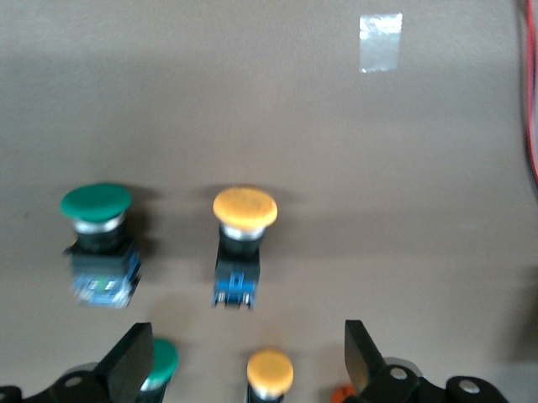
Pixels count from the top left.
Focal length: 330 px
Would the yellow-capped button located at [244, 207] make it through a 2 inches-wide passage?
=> yes
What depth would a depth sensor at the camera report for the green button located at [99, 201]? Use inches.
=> 8 inches, roughly.
